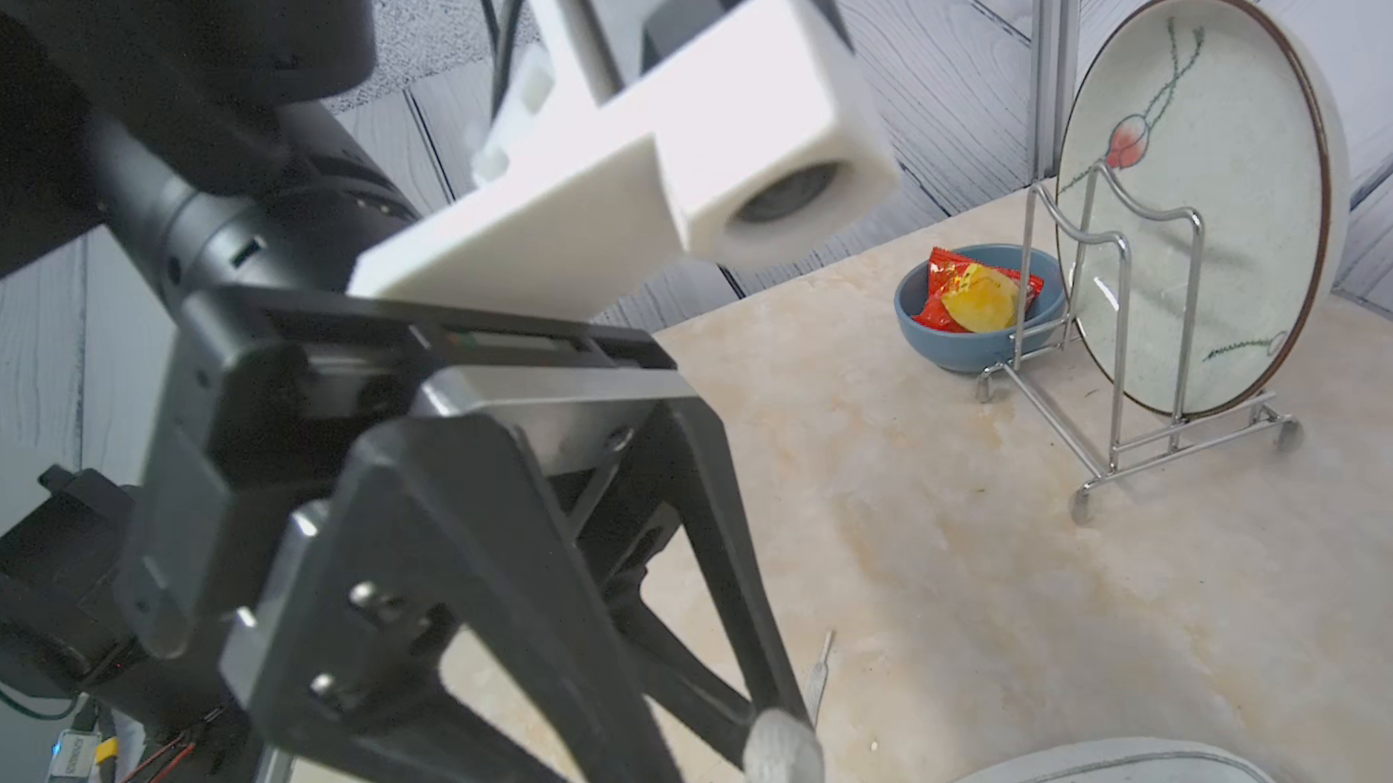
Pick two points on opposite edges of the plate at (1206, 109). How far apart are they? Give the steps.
True size ≈ 15.9 cm
Edges: (1144, 5), (1273, 373)
Size in pixels = √((1273 − 1144)² + (373 − 5)²) = 390 px
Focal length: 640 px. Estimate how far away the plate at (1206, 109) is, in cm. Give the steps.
Distance = focal length × true size ÷ size in pixels = 640 × 15.9 ÷ 390 = 26.1 cm
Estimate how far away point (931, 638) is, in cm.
31.8
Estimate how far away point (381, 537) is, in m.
0.089
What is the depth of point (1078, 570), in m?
0.325
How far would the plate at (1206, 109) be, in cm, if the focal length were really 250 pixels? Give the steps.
Distance = focal length × true size ÷ size in pixels = 250 × 15.9 ÷ 390 = 10.2 cm
